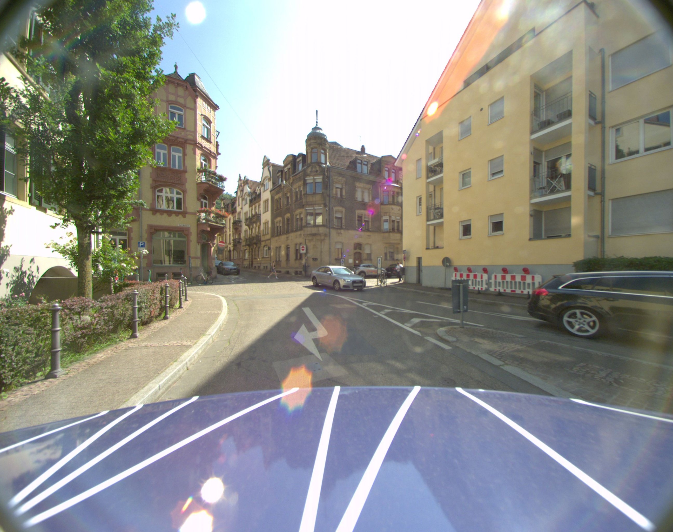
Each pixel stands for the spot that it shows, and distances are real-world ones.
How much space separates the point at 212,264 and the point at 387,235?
19592 mm

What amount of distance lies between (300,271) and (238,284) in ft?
32.0

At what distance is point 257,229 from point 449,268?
110 feet

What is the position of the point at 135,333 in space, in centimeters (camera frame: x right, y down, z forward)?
(-410, 131, 479)

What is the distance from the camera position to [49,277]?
8080mm

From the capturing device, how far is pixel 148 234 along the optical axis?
18.2 meters

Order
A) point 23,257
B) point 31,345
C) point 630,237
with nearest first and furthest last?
point 31,345
point 23,257
point 630,237

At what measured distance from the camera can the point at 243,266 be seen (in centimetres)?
4473

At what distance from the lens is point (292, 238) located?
95.5 ft

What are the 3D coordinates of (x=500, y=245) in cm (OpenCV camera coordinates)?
(778, -112, 1131)

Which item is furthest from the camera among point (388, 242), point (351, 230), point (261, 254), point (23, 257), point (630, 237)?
point (261, 254)

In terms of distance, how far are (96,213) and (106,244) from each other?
1.12 metres

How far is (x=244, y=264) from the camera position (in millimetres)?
44229

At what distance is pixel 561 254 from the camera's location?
30.4 feet

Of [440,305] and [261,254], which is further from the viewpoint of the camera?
[261,254]

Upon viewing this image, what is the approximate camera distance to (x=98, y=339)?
388 cm

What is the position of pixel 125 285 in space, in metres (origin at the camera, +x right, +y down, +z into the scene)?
(-7.12, 0.56, 7.90)

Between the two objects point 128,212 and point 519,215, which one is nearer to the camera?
point 128,212

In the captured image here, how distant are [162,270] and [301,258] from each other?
43.6 ft

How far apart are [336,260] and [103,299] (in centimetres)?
2017

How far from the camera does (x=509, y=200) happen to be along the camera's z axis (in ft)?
35.9

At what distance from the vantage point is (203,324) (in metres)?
6.30

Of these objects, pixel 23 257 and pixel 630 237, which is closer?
pixel 23 257
